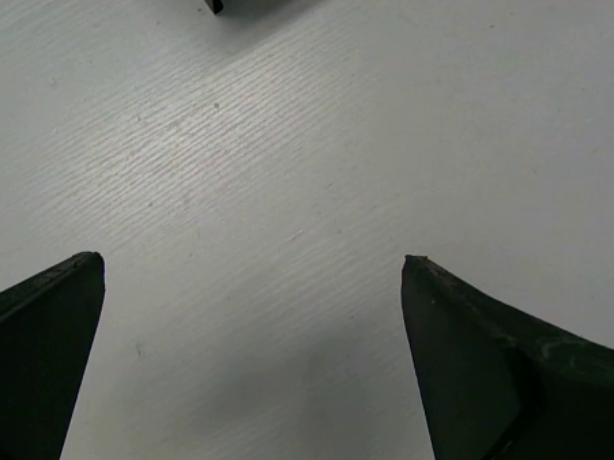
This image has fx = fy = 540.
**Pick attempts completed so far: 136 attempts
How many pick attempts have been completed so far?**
136 attempts have been completed so far.

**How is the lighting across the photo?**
It is rather dim and uneven, with a soft bright patch toward the upper left and shadows near the bottom.

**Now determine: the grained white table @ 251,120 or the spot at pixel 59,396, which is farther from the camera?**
The grained white table @ 251,120

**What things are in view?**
two dark gripper fingers, a pale surface with fine lines, a small black piece at the top edge

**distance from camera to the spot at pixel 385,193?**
29.8 cm

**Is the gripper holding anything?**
No, nothing can be seen between its fingers.

